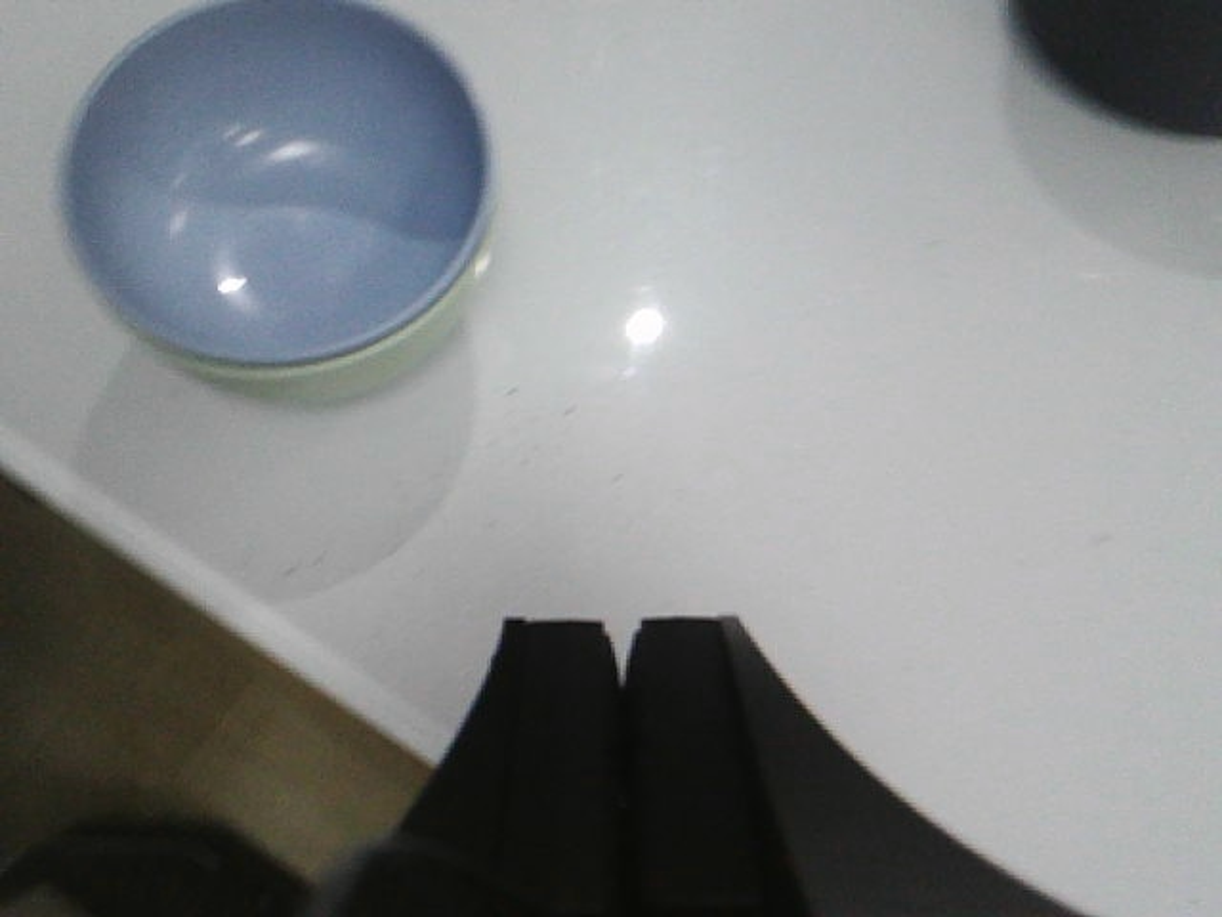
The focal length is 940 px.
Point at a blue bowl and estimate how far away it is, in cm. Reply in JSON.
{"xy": [277, 170], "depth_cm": 36.1}
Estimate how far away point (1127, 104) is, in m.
0.426
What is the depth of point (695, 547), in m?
0.333
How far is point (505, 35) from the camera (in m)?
0.440
